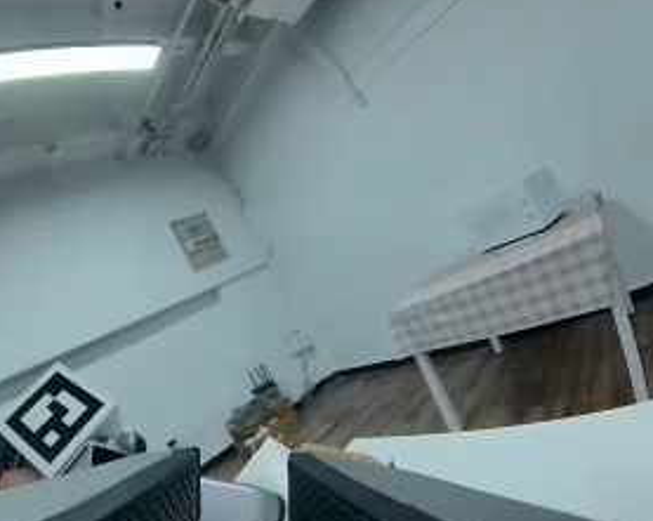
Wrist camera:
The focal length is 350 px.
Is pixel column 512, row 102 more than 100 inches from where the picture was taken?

no

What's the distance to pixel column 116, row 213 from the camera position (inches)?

109.4 inches

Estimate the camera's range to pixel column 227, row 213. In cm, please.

356.8 centimetres

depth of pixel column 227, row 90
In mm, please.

3235 millimetres

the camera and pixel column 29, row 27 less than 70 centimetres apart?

no

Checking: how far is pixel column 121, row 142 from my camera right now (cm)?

285.7 centimetres

